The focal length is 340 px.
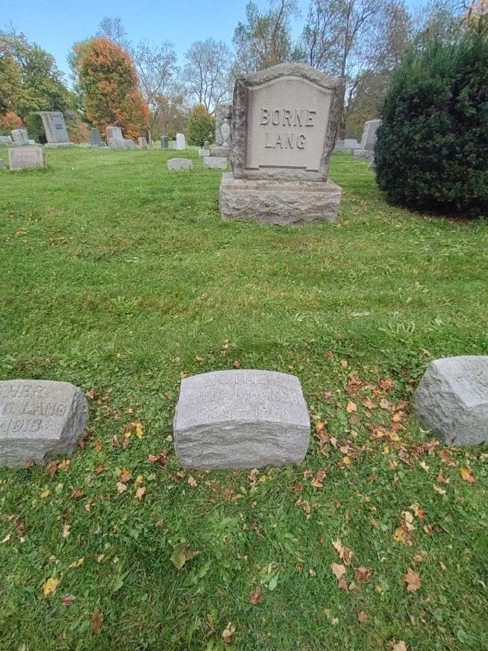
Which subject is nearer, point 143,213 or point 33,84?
point 143,213

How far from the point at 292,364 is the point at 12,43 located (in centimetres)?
4342

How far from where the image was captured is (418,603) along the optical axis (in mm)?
1728

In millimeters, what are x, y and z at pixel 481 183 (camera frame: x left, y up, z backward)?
(-3974, 2373, -5676)

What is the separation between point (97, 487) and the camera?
2.20 meters

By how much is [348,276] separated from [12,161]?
38.4 feet

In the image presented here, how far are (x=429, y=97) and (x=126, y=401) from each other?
22.0 feet

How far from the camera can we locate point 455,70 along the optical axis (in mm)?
5500

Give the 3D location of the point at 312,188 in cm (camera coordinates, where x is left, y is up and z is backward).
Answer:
(-122, 242, -602)

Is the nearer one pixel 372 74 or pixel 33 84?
pixel 372 74

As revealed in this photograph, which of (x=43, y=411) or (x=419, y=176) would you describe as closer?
(x=43, y=411)

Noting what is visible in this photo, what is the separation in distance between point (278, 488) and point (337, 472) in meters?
0.43

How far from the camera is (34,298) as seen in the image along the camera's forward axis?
3.84 meters

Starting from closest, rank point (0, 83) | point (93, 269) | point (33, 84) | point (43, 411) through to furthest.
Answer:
point (43, 411) → point (93, 269) → point (0, 83) → point (33, 84)

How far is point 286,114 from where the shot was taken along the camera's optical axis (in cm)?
566

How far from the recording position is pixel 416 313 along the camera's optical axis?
3.63m

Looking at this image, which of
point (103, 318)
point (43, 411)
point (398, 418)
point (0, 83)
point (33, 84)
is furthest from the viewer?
point (33, 84)

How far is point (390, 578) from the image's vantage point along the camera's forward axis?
1.82 meters

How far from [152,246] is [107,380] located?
2760 mm

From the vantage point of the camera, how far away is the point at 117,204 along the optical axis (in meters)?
6.96

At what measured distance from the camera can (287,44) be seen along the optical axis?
25.6 meters

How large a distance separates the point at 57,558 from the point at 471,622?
85.2 inches

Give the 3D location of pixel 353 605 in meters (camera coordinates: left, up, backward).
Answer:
(-0.56, -1.42, -1.72)
